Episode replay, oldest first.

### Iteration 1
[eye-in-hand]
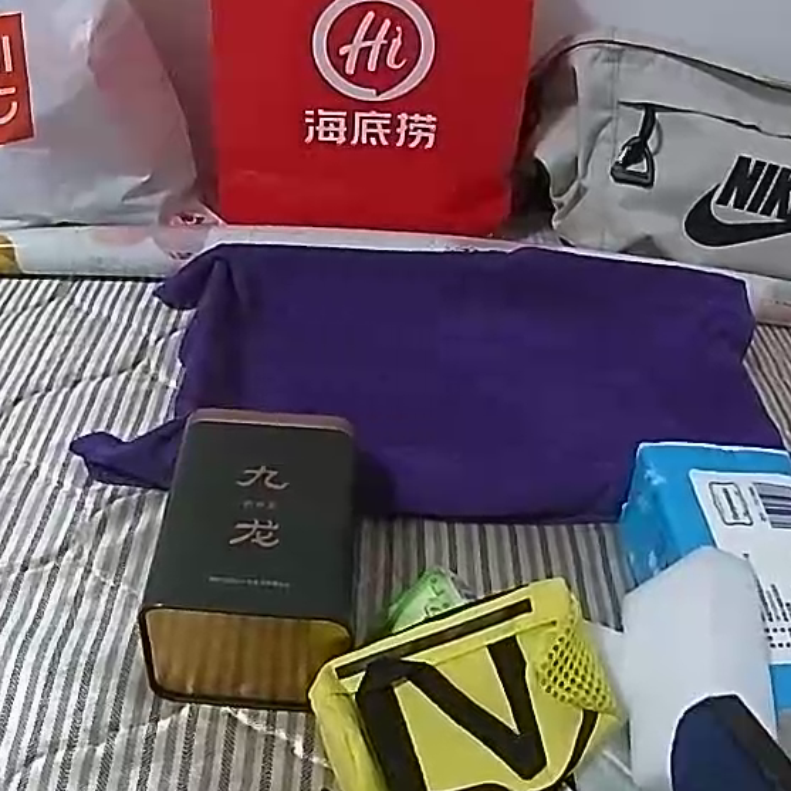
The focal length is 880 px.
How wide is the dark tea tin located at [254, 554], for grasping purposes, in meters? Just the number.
0.079


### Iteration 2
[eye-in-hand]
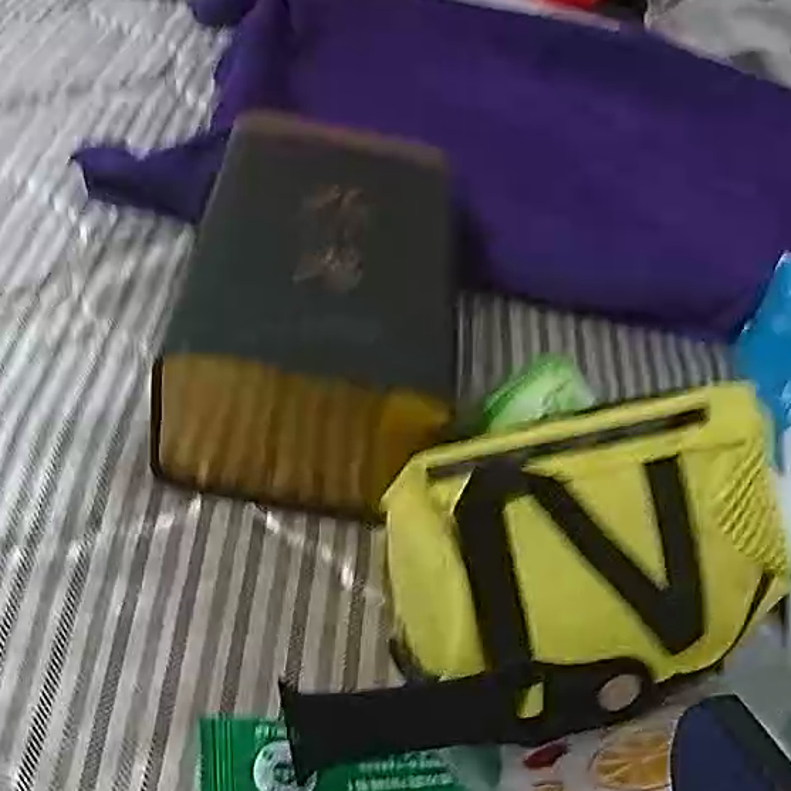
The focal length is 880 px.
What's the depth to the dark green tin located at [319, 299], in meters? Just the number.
0.233

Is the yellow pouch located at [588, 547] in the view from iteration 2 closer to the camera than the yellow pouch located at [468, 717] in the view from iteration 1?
Yes.


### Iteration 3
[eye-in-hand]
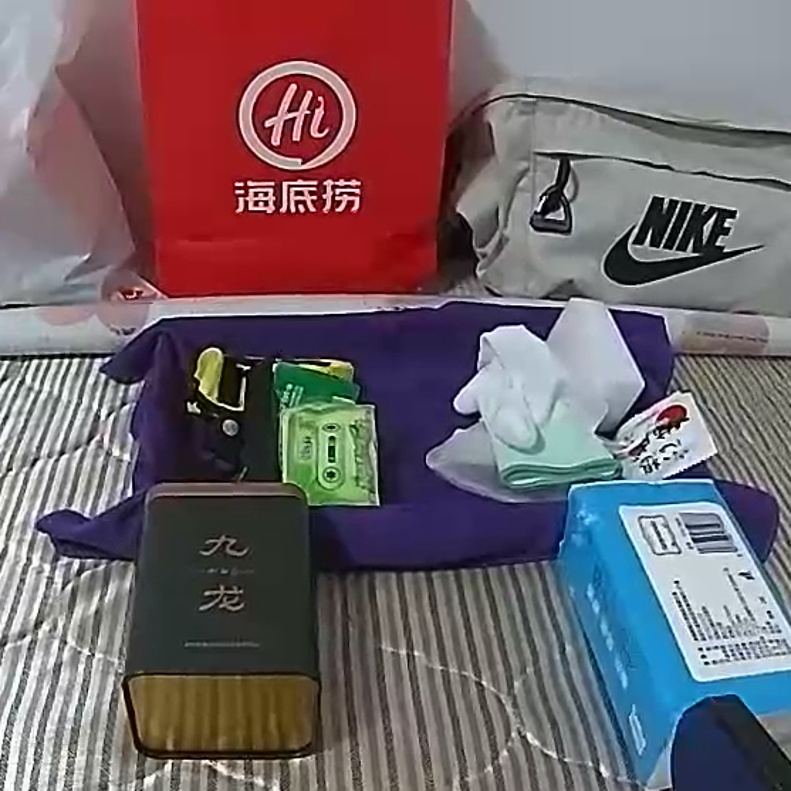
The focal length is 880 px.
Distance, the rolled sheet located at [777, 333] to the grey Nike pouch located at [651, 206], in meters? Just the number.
0.155

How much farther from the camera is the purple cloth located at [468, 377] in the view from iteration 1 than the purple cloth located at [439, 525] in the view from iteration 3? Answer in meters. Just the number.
0.072

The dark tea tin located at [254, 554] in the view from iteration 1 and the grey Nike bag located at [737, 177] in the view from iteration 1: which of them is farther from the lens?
grey Nike bag

